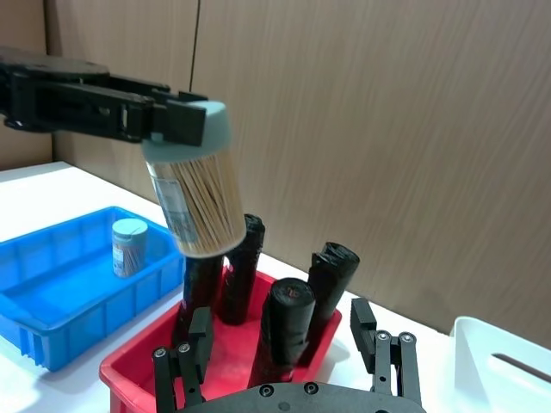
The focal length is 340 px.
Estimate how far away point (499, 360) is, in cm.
41.6
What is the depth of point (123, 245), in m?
0.488
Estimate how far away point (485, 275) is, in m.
0.513
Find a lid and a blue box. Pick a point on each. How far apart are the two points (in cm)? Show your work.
Lid: pixel (129, 230), depth ≈ 49.0 cm
Blue box: pixel (64, 300), depth ≈ 45.1 cm
Gap across the image ≈ 11.8 cm
Depth gap = 49.0 − 45.1 = 3.9 cm
Straight-line distance = √(gap across the image² + depth gap²) = √(11.8² + 3.9²) = 12.4 cm
